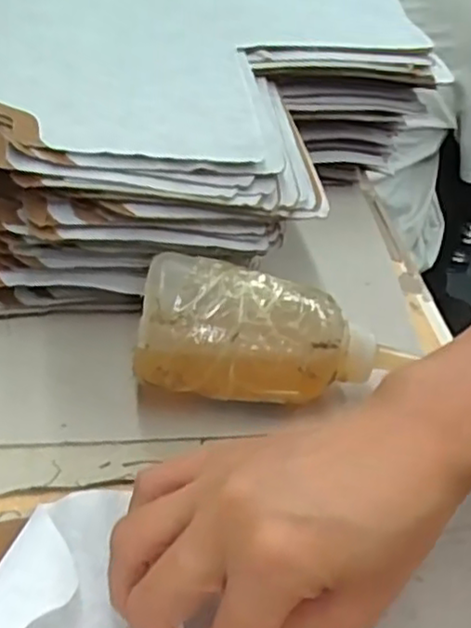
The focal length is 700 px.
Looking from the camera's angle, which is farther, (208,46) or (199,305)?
(208,46)

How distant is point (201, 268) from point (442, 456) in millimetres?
144

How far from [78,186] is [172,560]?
0.609 ft

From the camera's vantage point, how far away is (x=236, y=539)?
0.227 m

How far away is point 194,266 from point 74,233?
2.46 inches

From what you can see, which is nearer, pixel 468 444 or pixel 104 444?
pixel 468 444

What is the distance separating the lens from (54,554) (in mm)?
269

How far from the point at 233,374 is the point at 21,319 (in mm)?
129

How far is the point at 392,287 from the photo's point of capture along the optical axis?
1.386ft

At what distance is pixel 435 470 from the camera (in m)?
0.247

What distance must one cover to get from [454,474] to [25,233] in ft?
0.746

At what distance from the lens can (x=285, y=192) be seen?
1.207 ft

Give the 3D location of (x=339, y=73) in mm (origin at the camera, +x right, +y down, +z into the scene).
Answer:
(64, -148, 435)

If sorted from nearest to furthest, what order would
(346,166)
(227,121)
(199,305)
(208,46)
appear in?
(199,305) < (227,121) < (208,46) < (346,166)

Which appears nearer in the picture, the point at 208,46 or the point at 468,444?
the point at 468,444

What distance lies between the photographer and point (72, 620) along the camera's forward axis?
0.275 metres

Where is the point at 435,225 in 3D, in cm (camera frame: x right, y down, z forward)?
(32.8, -14.5, 115.6)

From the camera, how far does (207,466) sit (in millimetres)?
260

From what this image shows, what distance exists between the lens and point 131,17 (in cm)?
43.8

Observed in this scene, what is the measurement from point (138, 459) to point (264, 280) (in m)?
0.103

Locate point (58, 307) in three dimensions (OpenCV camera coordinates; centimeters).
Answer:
(-9.8, -0.4, 38.2)

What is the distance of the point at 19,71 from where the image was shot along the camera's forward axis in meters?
0.379

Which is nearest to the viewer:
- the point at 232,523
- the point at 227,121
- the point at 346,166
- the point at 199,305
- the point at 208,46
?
the point at 232,523
